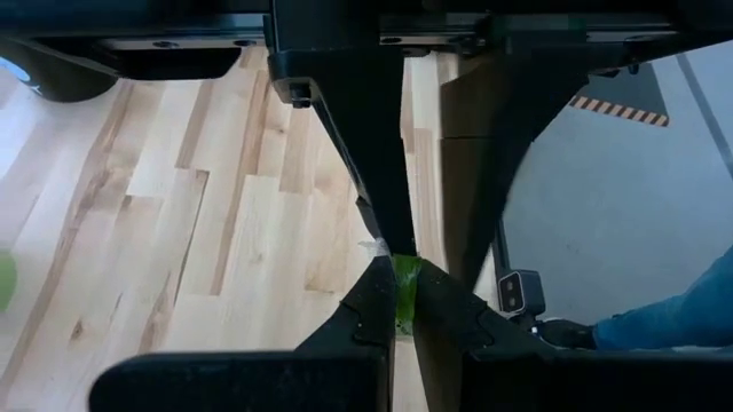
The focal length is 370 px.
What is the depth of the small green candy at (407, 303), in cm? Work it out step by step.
Actual span ≈ 2.1 cm
Endpoints: (407, 255), (407, 334)
Span in the image = 334 − 255 = 79 px
Distance from the camera = focal length × actual span ÷ span in the image = 370 × 2.1 ÷ 79 = 9.8 cm
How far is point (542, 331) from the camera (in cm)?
124.0
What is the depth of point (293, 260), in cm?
42.5
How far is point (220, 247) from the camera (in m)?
0.42
